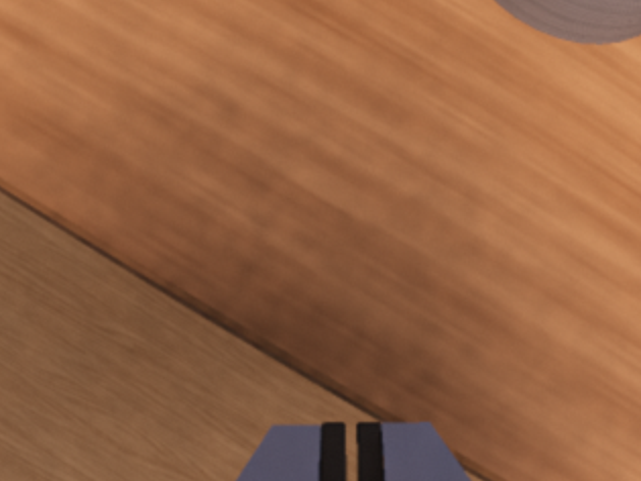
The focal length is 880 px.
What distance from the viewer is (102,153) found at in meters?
0.240

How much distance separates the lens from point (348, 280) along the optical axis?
239mm

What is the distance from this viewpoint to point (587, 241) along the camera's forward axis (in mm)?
247

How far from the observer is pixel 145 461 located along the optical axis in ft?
2.702

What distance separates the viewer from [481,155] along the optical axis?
24.9cm

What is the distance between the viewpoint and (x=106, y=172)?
0.239 metres

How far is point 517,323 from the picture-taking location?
0.241 metres

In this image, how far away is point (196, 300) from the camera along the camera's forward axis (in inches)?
9.27
